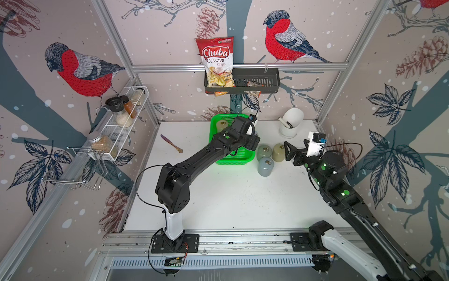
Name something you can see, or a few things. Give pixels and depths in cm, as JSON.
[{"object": "small snack packet", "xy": [251, 84], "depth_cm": 92.5}, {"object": "white spoon in holder", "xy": [286, 125], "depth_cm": 106.5}, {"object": "white utensil holder cup", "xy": [295, 116], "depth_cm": 107.7}, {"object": "Chuba cassava chips bag", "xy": [218, 66], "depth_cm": 85.1}, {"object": "purple gold butter knife", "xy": [165, 138], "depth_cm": 113.0}]
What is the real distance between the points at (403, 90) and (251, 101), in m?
0.74
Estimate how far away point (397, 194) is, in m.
0.70
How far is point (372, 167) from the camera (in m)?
0.82
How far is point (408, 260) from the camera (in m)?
0.40
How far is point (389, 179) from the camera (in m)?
0.73
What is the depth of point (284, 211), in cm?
83.7
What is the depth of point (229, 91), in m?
0.91
